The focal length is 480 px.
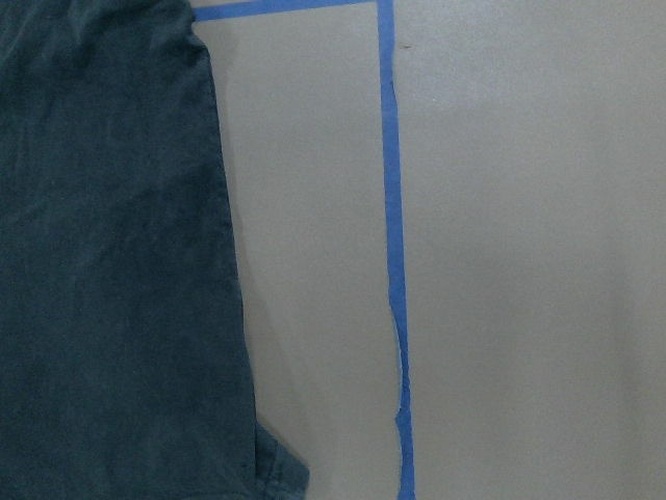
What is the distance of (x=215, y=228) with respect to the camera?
11.42 inches

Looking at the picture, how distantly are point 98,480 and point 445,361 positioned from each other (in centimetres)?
21.3

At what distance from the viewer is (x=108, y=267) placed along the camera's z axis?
0.296 m

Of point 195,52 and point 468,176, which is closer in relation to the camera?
point 468,176

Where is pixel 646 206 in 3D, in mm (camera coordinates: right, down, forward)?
(172, -23, 264)

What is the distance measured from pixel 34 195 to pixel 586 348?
344 millimetres

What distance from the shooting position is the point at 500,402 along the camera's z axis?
0.855ft

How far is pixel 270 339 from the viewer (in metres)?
0.281

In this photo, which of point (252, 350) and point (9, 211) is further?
point (9, 211)

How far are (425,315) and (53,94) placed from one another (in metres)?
0.277

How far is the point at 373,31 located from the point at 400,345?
191 millimetres

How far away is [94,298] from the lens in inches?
11.59

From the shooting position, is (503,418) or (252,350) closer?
(503,418)

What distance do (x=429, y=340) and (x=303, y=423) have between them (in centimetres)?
8.5

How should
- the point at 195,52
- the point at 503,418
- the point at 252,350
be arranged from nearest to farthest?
the point at 503,418 → the point at 252,350 → the point at 195,52

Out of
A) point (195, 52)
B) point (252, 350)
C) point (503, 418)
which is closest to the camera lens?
point (503, 418)

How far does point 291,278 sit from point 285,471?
0.106m

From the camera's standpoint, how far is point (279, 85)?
0.301 m

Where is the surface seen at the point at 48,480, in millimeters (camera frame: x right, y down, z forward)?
(-170, 138, 284)

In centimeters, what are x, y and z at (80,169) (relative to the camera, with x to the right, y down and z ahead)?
(-16.2, -5.1, 30.7)

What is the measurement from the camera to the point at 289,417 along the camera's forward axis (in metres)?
0.274

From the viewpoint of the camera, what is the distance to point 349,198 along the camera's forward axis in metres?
0.286

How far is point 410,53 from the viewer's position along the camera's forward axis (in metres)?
0.293
